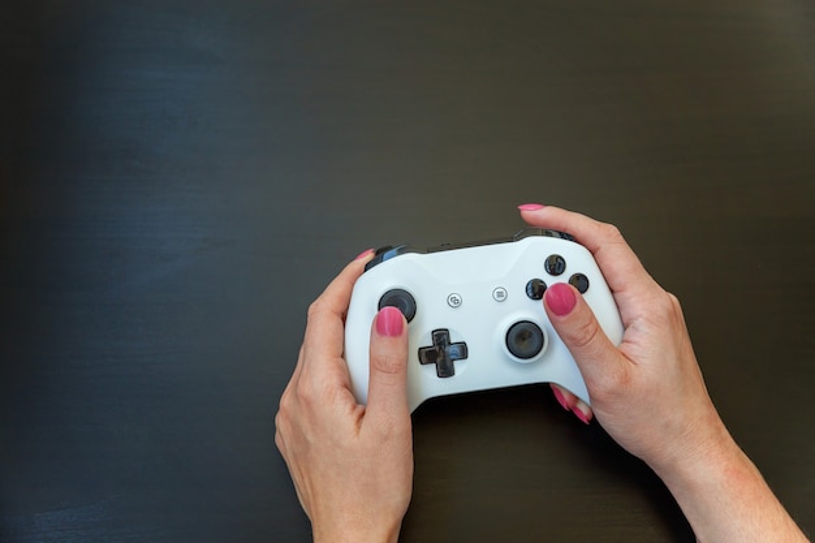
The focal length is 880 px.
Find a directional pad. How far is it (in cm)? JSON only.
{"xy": [443, 353], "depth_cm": 48.1}
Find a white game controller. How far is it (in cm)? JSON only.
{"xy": [478, 313], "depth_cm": 48.5}
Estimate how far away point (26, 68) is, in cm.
56.4
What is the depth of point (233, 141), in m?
0.563
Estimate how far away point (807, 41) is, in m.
0.589
